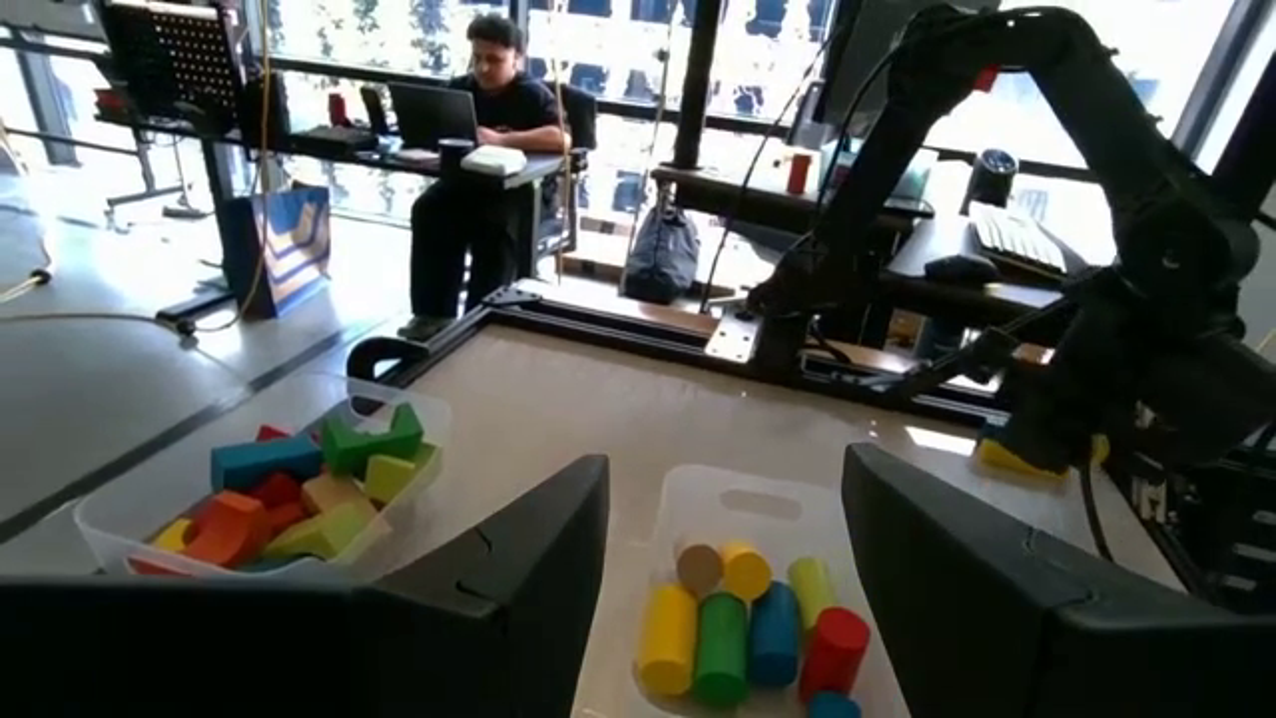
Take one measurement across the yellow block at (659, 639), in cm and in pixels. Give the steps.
Actual size ≈ 3.1 cm
Opposite edges: (640, 637), (694, 643)
Size in the image = √((694 - 640)² + (643 - 637)²) = 54 px
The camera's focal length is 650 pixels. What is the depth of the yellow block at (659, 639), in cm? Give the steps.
Distance from the camera = focal length × actual size / size in the image = 650 × 3.1 / 54 = 37.3 cm
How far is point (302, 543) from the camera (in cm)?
39.0
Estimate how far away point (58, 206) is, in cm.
352.4
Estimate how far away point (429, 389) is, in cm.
65.8
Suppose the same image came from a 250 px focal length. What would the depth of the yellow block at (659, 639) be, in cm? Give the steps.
Distance from the camera = focal length × actual size / size in the image = 250 × 3.1 / 54 = 14.4 cm
